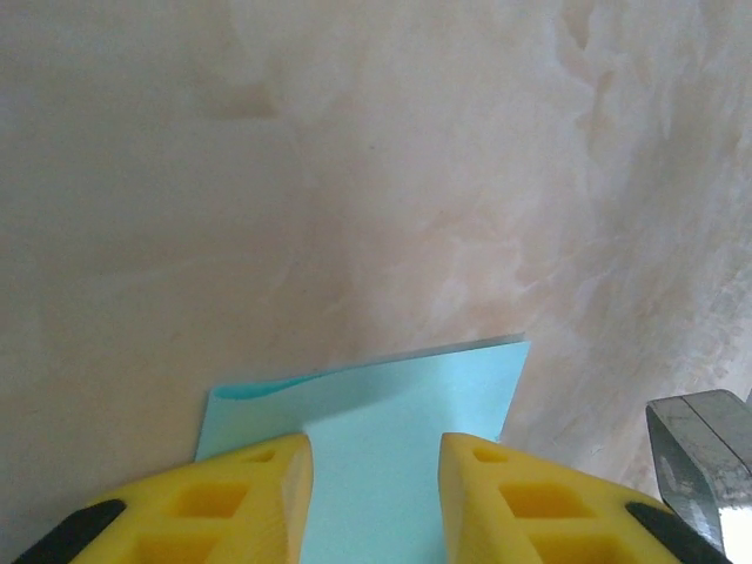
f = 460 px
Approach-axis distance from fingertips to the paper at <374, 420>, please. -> 13 millimetres
